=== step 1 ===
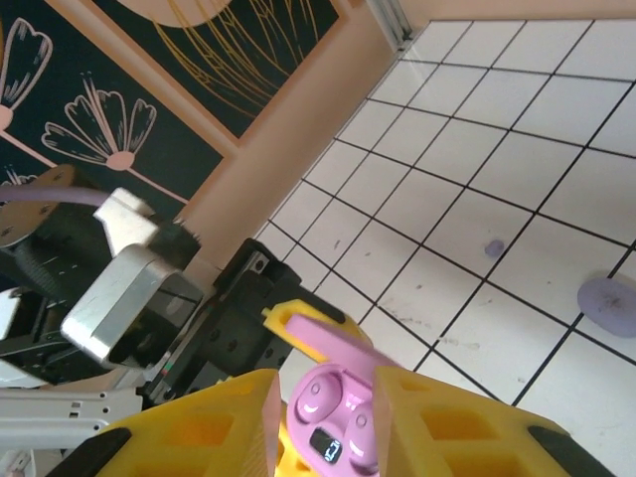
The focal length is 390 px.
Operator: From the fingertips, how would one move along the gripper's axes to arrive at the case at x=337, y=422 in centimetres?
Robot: 0.6 to the right, 6.0 down and 3.8 forward
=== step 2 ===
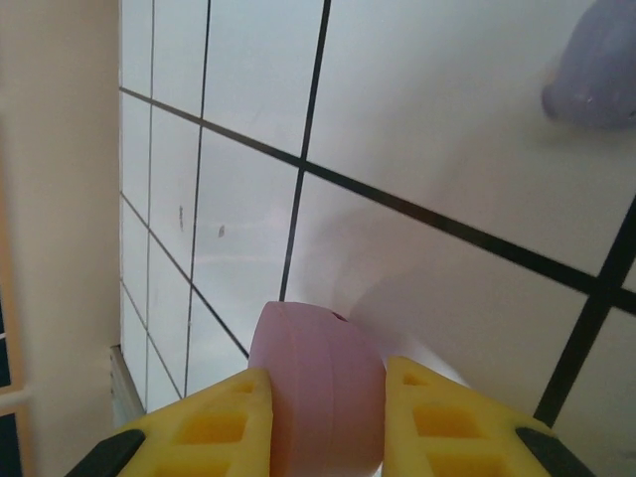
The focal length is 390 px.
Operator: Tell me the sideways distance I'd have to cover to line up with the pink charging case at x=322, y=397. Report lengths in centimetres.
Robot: 0.1 to the left
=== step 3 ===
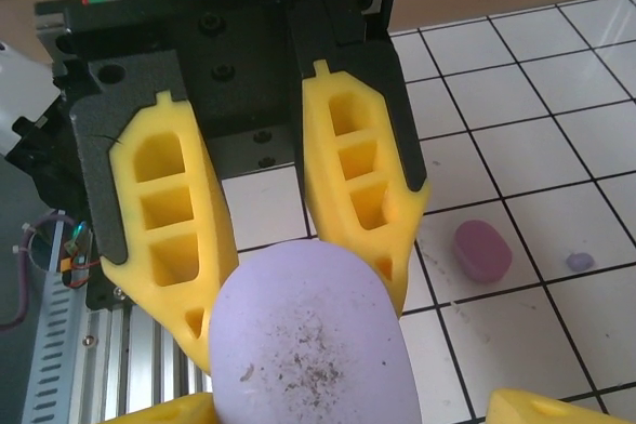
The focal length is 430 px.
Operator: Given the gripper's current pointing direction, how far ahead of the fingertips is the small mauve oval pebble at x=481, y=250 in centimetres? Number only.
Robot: 27.5
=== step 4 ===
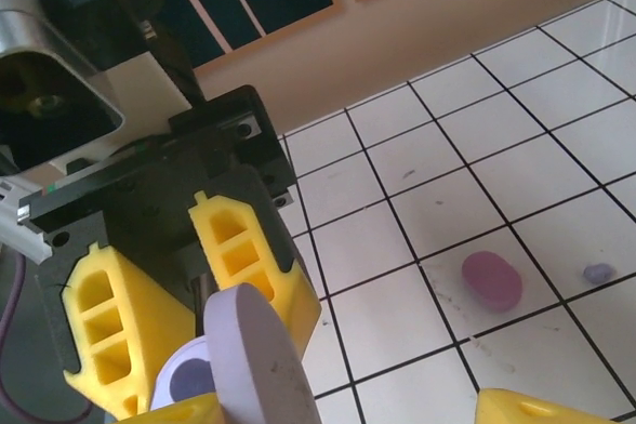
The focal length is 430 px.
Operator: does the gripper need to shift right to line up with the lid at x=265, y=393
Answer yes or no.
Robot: No
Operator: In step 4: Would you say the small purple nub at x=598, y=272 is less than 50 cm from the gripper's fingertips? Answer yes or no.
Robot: Yes
